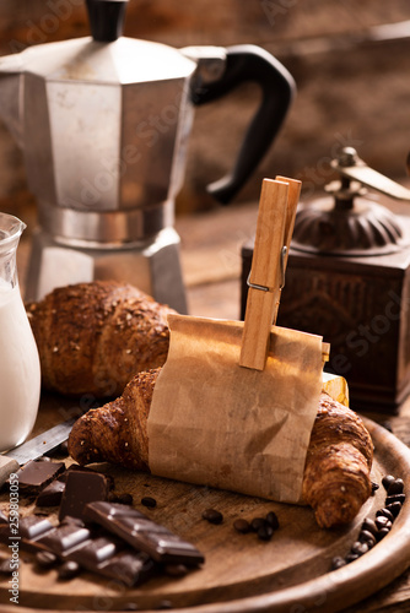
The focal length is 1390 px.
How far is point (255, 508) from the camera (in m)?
0.539
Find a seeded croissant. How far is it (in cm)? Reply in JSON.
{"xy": [322, 461], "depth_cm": 52.7}
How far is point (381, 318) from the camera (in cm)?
63.7
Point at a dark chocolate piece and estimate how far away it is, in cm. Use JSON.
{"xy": [143, 533], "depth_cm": 49.7}
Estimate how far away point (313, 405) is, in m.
0.538
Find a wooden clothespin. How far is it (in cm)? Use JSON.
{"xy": [269, 267], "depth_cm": 52.9}
